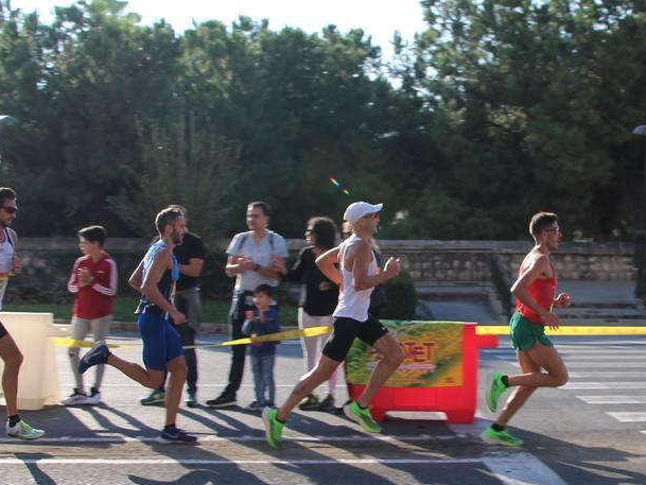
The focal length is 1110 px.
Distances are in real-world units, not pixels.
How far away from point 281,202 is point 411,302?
29.9 feet

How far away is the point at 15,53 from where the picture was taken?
101 feet

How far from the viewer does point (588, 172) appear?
98.9 feet

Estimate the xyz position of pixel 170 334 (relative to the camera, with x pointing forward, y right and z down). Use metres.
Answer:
(8.72, -1.17, 0.71)

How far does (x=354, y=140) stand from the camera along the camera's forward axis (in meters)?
33.6

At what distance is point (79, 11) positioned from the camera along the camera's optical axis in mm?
31917

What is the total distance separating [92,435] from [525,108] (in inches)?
976

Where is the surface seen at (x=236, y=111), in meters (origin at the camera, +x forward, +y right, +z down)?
(31.09, -2.34, -3.56)

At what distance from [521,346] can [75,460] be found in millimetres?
3375

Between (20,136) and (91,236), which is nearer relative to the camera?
(91,236)

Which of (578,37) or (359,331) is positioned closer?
(359,331)

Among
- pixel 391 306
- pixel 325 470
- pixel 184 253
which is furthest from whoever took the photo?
pixel 391 306

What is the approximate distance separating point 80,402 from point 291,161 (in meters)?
21.4

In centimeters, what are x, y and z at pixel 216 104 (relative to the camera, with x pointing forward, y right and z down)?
(3113, -286, -376)

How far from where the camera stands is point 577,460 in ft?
26.3

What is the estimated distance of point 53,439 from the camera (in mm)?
8850

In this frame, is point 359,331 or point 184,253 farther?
point 184,253

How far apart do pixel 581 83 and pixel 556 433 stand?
76.0 ft

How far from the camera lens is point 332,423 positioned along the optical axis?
9567mm

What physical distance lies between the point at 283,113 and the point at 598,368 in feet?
64.7

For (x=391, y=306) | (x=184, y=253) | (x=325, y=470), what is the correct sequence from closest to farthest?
(x=325, y=470) → (x=184, y=253) → (x=391, y=306)

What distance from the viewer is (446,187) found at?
109 feet

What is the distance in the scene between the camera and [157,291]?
8836 millimetres
